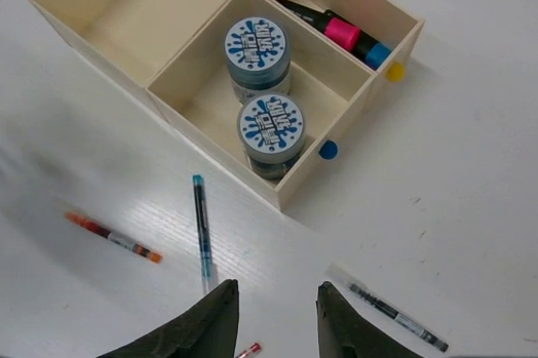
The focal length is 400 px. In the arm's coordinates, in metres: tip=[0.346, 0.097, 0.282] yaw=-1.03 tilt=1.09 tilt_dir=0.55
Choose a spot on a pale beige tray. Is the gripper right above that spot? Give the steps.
Pale beige tray: at (156, 43)
Going straight down, the gripper lands at: (295, 314)
Offset right in the picture ≈ -0.162 m
Offset up in the picture ≈ 0.311 m
Picture right, in the arm's axes = (cos(yaw), sin(yaw)) = (cos(-1.03), sin(-1.03)) = (0.515, -0.857)
Picture up, in the arm's axes = (-sin(yaw), cos(yaw)) = (0.857, 0.515)
Move = offset right × picture right + offset up × picture up = -0.162 × (0.515, -0.857) + 0.311 × (0.857, 0.515) = (0.183, 0.299) m
New position = tip + move = (0.346, 0.097) + (0.183, 0.299) = (0.529, 0.396) m
Distance to move = √(0.183² + 0.299²) = 0.351 m
Lined up (within 0.02 m)? 0.351 ≥ 0.02, so no
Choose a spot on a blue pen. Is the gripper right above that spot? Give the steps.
Blue pen: at (197, 180)
Going straight down, the gripper lands at: (295, 314)
Offset right in the picture ≈ -0.105 m
Offset up in the picture ≈ 0.141 m
Picture right, in the arm's axes = (cos(yaw), sin(yaw)) = (cos(-1.03), sin(-1.03)) = (0.515, -0.857)
Picture up, in the arm's axes = (-sin(yaw), cos(yaw)) = (0.857, 0.515)
Move = offset right × picture right + offset up × picture up = -0.105 × (0.515, -0.857) + 0.141 × (0.857, 0.515) = (0.067, 0.163) m
New position = tip + move = (0.346, 0.097) + (0.067, 0.163) = (0.413, 0.260) m
Distance to move = √(0.067² + 0.163²) = 0.176 m
Lined up (within 0.02 m)? 0.176 ≥ 0.02, so no
